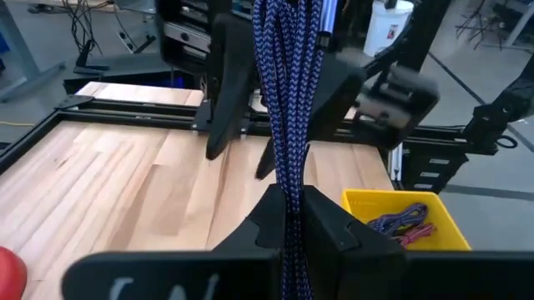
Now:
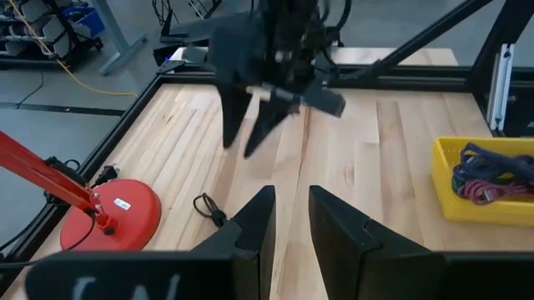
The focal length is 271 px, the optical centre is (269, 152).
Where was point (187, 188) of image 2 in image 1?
[70, 251]
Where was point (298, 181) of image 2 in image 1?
[208, 237]
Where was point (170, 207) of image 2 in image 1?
[40, 279]
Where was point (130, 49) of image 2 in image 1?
[42, 75]
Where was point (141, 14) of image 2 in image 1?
[61, 40]
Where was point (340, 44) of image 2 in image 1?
[261, 92]
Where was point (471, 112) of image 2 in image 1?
[375, 164]
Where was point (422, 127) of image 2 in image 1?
[335, 178]
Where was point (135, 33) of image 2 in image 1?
[51, 59]
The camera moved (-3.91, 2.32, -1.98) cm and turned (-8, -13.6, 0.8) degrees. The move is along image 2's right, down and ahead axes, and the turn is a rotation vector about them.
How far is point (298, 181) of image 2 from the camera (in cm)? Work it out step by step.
In image 1: (208, 237)
Lens distortion: small
With the camera's turn undone = (208, 237) rotated by (8, 13.6, -0.8) degrees = (275, 196)
Disparity in x = 275 - 298 = -23 px
Pixels from centre = 275 - 269 = 6 px
Depth = (focal length · move right - pixels from centre · move ahead) / disparity = (271 · (-3.91) - 6 · (-1.98)) / (-23) = (-1059.61 - (-11.88)) / (-23) = -1047.73 / (-23) = 45.6 cm
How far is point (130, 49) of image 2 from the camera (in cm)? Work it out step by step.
In image 1: (42, 75)
Lens distortion: small
With the camera's turn undone = (42, 75) rotated by (8, 13.6, -0.8) degrees = (127, 50)
Disparity in x = 127 - 130 = -3 px, too small to triangulate
Estimated depth ≈ 272.7 cm
